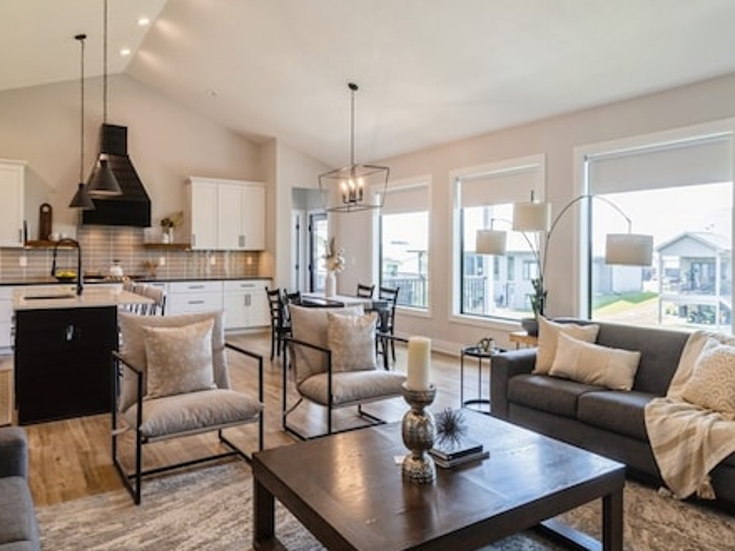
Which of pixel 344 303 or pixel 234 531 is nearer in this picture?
pixel 234 531

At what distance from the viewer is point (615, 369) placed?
3548mm

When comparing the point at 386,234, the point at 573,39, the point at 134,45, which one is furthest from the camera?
the point at 386,234

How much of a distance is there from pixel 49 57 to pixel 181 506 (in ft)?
18.8

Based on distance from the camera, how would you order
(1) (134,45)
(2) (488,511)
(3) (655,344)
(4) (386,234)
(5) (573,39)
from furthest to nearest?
(4) (386,234)
(1) (134,45)
(5) (573,39)
(3) (655,344)
(2) (488,511)

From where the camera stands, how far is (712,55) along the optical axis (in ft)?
13.5

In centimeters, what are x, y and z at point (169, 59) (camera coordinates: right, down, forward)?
(-265, -290, 710)

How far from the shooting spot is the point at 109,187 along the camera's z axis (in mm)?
4354

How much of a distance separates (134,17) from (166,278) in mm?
4060

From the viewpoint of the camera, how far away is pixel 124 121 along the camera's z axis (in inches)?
320

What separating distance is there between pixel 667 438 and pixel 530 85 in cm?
353

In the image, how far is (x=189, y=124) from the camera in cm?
865

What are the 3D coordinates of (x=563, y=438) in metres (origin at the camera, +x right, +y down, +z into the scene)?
(1.28, 1.06, 3.52)

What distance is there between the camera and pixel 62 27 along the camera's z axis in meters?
5.29

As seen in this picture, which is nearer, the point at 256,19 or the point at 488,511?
the point at 488,511

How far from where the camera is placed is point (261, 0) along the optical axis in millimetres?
5057

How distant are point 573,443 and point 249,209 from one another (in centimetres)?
672

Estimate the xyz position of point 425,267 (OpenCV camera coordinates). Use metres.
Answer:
(0.82, -0.11, 7.58)

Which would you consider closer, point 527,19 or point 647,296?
point 527,19

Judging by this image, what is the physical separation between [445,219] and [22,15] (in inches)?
196

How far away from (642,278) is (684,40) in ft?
6.90

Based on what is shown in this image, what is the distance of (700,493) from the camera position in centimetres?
281

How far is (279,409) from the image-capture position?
177 inches
